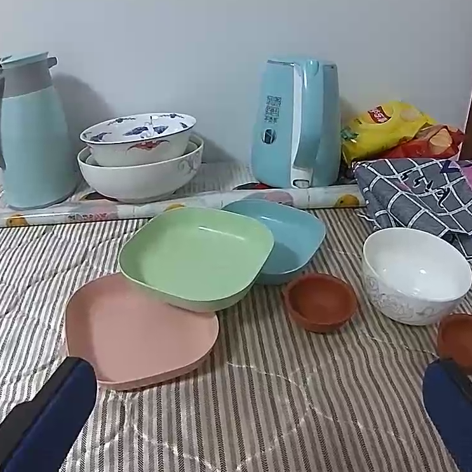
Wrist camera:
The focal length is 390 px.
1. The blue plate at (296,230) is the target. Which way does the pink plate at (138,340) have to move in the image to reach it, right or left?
Right
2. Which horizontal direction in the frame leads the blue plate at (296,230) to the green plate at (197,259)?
Left
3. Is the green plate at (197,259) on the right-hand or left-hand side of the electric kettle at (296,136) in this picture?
Left
